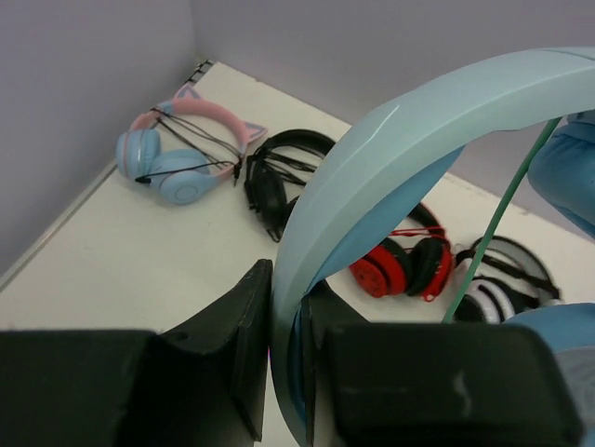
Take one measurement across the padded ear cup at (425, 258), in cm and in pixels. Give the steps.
Real span ≈ 7.6 cm
Edge pixels: (422, 291), (427, 238)
Apparent span = sqrt((427 - 422)^2 + (291 - 238)^2) = 53 px
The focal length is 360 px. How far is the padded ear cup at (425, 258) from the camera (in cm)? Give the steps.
Depth = focal length * real span / apparent span = 360 * 7.6 / 53 = 51.6 cm
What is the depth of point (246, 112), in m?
0.662
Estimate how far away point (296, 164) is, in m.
0.592
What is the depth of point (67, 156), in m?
0.521
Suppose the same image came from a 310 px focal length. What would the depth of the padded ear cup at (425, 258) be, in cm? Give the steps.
Depth = focal length * real span / apparent span = 310 * 7.6 / 53 = 44.5 cm
